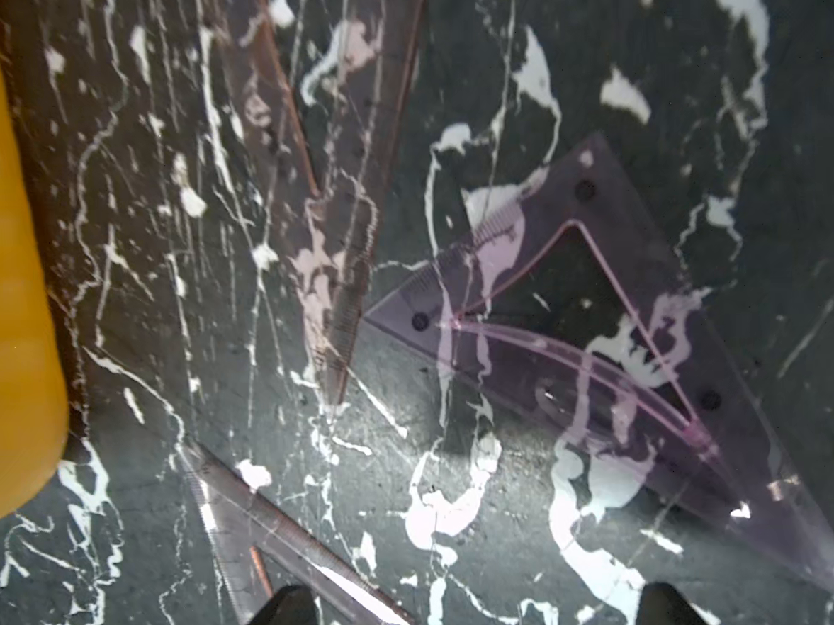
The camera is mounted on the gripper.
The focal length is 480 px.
Discarding the one that sits lower in the picture, which of the purple set square at x=589, y=375 or the brownish set square at x=333, y=149 is kept? -> the brownish set square
From the camera's view, which of the two is not the rightmost: the purple set square at x=589, y=375 or the brownish set square at x=333, y=149? -> the brownish set square
If the brownish set square at x=333, y=149 and the purple set square at x=589, y=375 exchange spots in this image, where does the purple set square at x=589, y=375 sit relative to the brownish set square at x=333, y=149, left or right? -> left
